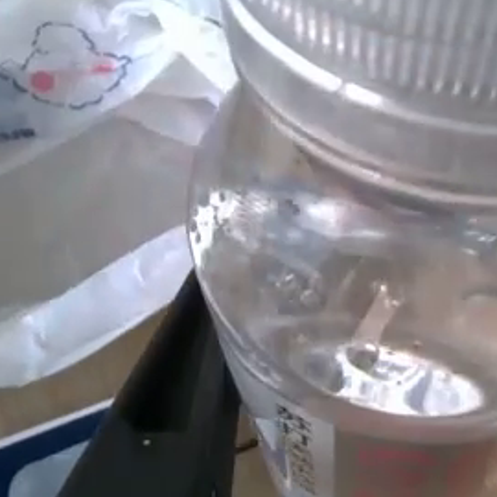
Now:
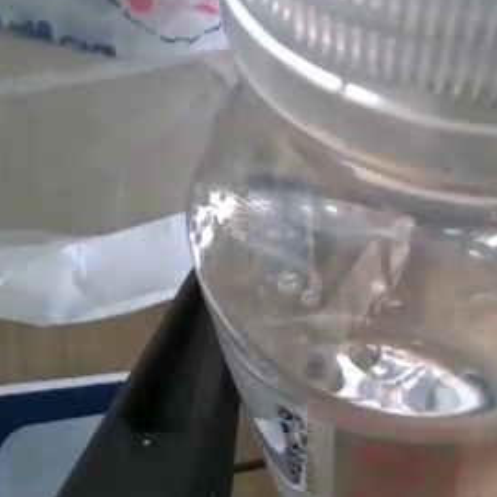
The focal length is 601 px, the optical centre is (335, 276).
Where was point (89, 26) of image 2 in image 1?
[5, 118]
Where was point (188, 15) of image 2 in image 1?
[88, 81]
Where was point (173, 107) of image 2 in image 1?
[98, 165]
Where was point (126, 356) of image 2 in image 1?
[111, 385]
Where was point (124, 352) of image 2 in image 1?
[108, 383]
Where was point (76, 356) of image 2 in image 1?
[66, 398]
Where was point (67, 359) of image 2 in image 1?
[59, 403]
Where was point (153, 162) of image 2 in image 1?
[92, 219]
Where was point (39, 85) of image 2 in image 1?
out of view
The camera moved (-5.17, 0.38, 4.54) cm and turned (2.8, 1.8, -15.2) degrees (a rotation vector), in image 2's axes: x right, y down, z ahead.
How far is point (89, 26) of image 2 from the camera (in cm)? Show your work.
Same point in image 1: (5, 118)
Lens distortion: small
Without the rotation = (5, 118) rotated by (-2.8, -1.8, 15.2) degrees = (35, 63)
Disparity in x = 35 - 89 = -54 px
Pixels from centre = 35 - 335 = -300 px
Depth = (focal length * move right - pixels from centre * move ahead) / disparity = (601 * (-5.17) - (-300) * 4.54) / (-54) = (-3107.17 - (-1362)) / (-54) = -1745.17 / (-54) = 32.3 cm
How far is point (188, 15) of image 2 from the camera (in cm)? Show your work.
Same point in image 1: (88, 81)
Lens distortion: small
Without the rotation = (88, 81) rotated by (-2.8, -1.8, 15.2) degrees = (126, 51)
Disparity in x = 126 - 188 = -62 px
Pixels from centre = 126 - 335 = -209 px
Depth = (focal length * move right - pixels from centre * move ahead) / disparity = (601 * (-5.17) - (-209) * 4.54) / (-62) = (-3107.17 - (-948.86)) / (-62) = -2158.31 / (-62) = 34.8 cm
